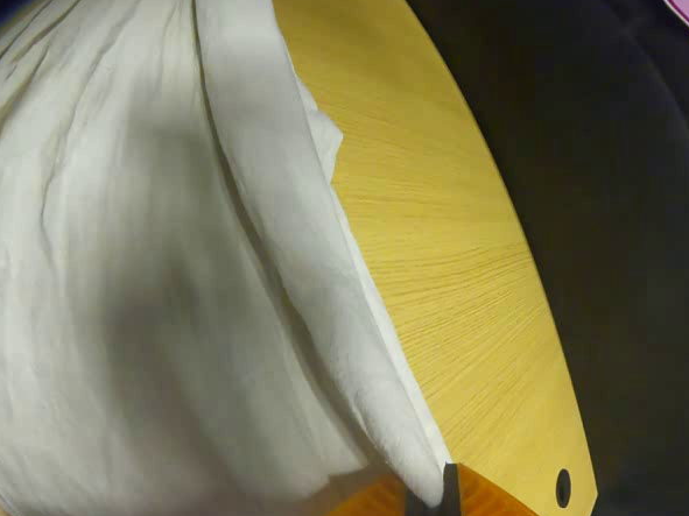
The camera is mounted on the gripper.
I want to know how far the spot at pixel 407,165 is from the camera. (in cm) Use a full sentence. From the lens, the spot at pixel 407,165 is about 29.4 cm away.
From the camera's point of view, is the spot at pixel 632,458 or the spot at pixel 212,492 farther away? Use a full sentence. Of the spot at pixel 212,492 and the spot at pixel 632,458, the one farther from the camera is the spot at pixel 632,458.
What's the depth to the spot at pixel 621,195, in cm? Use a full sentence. Along the camera's viewing axis, the spot at pixel 621,195 is 33.7 cm out.
